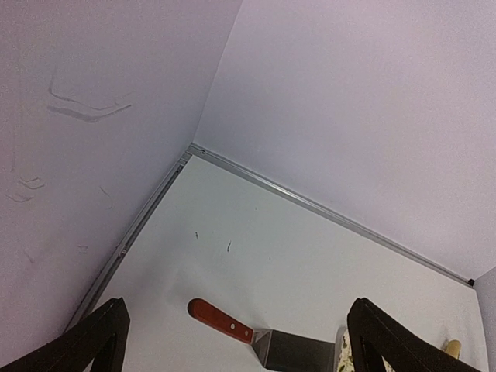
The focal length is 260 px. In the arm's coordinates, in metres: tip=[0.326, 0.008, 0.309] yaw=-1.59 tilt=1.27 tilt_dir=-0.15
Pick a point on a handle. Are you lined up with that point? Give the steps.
Handle: at (204, 311)
Where the gripper would land if lowered vertically: (157, 366)
Offset right in the picture ≈ 0.037 m
Offset up in the picture ≈ 0.067 m
Picture right, in the arm's axes = (cos(yaw), sin(yaw)) = (cos(-1.59), sin(-1.59)) = (-0.019, -1.000)
Picture up, in the arm's axes = (-sin(yaw), cos(yaw)) = (1.000, -0.019)
Move = offset right × picture right + offset up × picture up = 0.037 × (-0.019, -1.000) + 0.067 × (1.000, -0.019) = (0.066, -0.038) m
Target = tip + move = (0.326, 0.008) + (0.066, -0.038) = (0.392, -0.030) m
Distance to move = √(0.066² + (-0.038)²) = 0.076 m
Lined up (within 0.02 m)? 0.076 ≥ 0.02, so no
